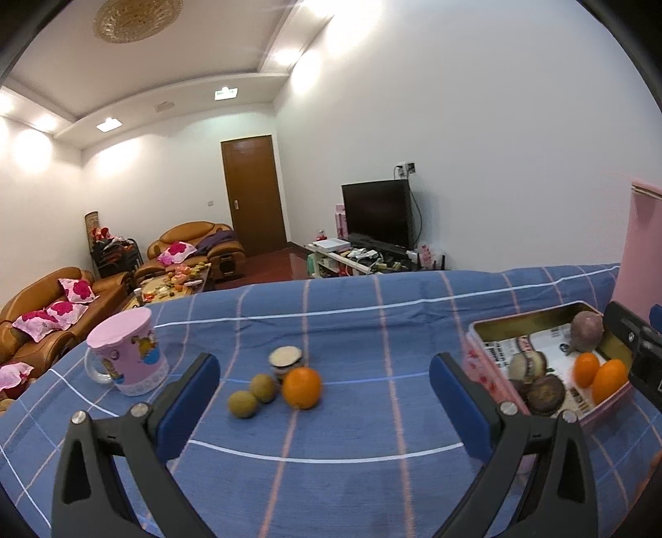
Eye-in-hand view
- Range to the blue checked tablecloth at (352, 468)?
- 147mm.
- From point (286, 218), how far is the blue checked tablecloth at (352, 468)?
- 4466mm.
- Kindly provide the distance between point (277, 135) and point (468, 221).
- 3777mm.
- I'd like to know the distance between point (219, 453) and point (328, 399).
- 112mm.
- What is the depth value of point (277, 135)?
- 3809mm.
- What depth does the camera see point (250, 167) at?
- 3870mm.
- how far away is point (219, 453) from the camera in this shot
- 162mm.
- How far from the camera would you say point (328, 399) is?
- 221mm.
